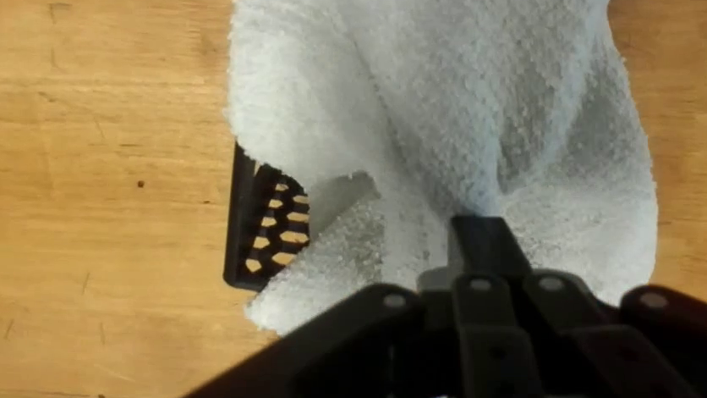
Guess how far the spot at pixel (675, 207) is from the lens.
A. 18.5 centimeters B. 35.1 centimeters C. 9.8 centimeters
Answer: B. 35.1 centimeters
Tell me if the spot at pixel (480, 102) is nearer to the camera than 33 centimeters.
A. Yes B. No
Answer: A. Yes
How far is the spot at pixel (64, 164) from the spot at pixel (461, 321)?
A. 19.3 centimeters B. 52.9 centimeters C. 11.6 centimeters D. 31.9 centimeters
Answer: D. 31.9 centimeters
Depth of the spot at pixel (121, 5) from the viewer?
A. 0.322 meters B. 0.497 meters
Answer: A. 0.322 meters
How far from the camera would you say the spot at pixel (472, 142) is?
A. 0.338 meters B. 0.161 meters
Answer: B. 0.161 meters
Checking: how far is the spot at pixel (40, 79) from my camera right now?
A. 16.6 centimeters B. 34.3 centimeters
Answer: B. 34.3 centimeters
